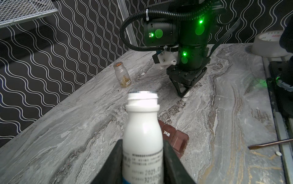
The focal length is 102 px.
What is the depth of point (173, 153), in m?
0.08
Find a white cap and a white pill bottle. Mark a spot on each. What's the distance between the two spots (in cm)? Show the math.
White cap: pixel (186, 95), depth ~ 31.1 cm
White pill bottle: pixel (142, 127), depth ~ 7.4 cm
Difference in the image plane ~ 13.0 cm
Depth difference = 31.1 - 7.4 = 23.7 cm
Straight-line distance = sqrt(difference in the image plane**2 + depth difference**2) = sqrt(13.0**2 + 23.7**2) = 27.0 cm
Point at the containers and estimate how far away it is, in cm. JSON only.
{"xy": [176, 138], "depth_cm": 21.7}
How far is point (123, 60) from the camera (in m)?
0.68
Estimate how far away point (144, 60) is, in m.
0.58
